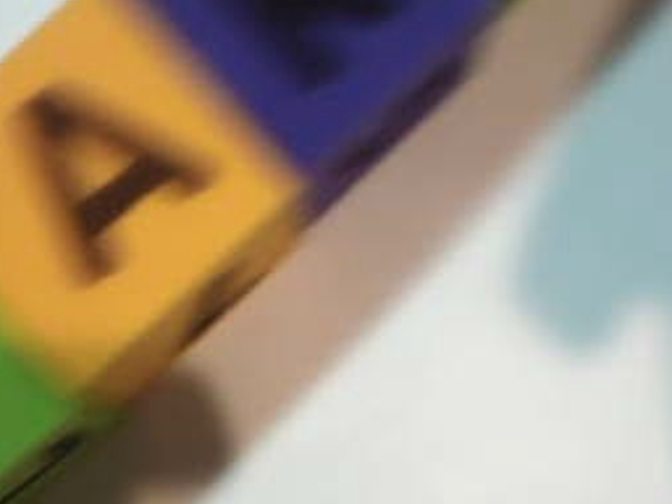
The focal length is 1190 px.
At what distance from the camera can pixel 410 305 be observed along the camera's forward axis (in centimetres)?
26.1

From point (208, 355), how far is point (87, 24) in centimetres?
8.7

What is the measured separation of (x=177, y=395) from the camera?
25.9cm

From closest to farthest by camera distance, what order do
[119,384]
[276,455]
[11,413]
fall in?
[11,413], [119,384], [276,455]

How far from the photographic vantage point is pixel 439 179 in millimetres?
265

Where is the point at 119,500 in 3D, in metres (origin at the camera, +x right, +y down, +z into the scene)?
(-0.046, 0.053, 0.255)

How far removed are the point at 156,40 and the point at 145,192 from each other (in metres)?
0.02

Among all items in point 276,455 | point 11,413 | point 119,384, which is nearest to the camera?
point 11,413

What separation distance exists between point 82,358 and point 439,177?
0.343ft

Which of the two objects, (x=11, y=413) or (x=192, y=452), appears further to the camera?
(x=192, y=452)

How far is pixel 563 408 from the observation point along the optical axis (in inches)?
10.16

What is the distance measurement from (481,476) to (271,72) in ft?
0.35

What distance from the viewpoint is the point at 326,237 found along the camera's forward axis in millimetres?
263

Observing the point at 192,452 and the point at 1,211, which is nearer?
the point at 1,211

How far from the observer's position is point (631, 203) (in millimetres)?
265

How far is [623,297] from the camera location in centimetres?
26.2

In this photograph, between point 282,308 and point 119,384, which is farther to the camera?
point 282,308

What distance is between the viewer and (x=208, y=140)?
0.629 ft

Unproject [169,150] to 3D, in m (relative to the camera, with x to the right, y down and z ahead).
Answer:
(-0.025, -0.015, 0.191)

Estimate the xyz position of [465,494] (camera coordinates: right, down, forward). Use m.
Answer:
(0.028, 0.053, 0.255)

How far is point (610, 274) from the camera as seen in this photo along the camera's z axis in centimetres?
26.2
